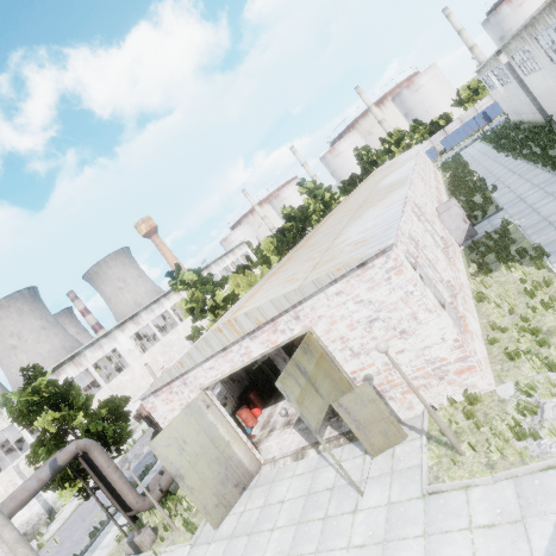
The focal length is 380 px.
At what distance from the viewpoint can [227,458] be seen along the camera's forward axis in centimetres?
1466

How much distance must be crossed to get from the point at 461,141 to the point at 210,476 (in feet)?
233

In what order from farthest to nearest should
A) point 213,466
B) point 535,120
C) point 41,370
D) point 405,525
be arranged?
point 535,120 > point 41,370 > point 213,466 > point 405,525

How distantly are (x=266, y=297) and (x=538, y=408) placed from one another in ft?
25.5

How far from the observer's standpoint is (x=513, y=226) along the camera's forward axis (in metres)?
20.4

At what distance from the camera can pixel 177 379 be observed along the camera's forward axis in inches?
603

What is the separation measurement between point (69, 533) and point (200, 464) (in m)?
17.0

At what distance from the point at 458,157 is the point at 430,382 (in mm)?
49158

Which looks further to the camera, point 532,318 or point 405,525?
point 532,318

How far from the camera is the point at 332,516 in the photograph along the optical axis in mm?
10790

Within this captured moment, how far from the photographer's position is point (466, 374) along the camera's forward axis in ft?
36.9

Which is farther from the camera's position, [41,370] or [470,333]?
[41,370]

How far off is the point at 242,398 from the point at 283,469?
706cm

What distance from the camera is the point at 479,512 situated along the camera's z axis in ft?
27.3

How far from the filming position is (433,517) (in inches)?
349

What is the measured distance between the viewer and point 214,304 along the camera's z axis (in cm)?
2878

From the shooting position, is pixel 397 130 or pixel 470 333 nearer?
pixel 470 333

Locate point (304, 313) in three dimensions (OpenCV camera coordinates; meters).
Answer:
(0.78, 1.12, 12.26)

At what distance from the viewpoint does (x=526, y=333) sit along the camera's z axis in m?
11.8

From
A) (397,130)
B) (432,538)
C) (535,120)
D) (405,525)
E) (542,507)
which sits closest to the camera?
(542,507)

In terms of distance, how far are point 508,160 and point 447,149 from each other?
38.8 meters

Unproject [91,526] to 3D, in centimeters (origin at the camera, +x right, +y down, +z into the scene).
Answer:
(-1118, 1476, 2223)

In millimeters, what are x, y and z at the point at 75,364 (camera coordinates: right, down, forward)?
(-20169, 8588, 36532)
